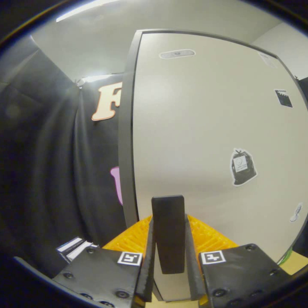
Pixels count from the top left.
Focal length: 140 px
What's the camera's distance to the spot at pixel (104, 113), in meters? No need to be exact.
0.71 meters

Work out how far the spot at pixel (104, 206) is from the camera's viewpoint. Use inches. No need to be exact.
23 inches

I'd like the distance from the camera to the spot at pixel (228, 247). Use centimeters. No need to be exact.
7 centimeters

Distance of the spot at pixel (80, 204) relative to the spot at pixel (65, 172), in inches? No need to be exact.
8 inches

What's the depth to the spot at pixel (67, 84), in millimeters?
686 millimeters

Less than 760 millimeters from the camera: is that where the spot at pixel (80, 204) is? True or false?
true

